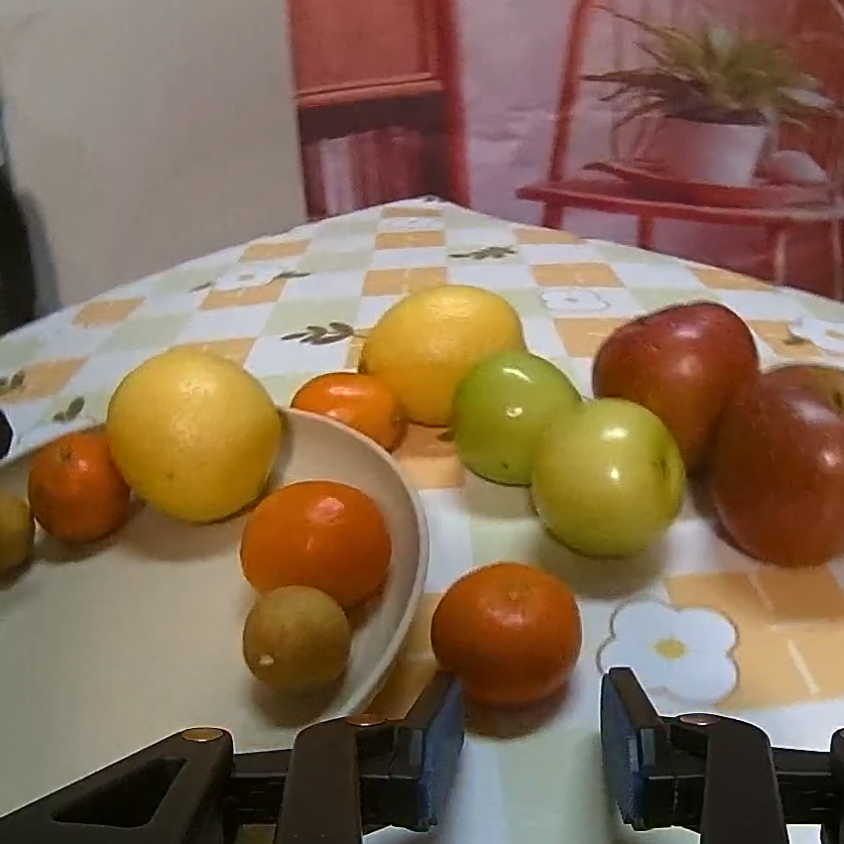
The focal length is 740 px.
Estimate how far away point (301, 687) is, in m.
0.17
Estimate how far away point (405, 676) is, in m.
0.18
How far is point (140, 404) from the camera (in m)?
0.21
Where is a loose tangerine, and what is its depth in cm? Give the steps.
Pixel: (508, 633)
Opposite edges: (430, 636), (581, 636)
Span in pixels = 581 - 430 = 151 px
True span ≈ 3.3 cm
Depth = focal length × true span / span in pixels = 740 × 3.3 / 151 = 16.2 cm
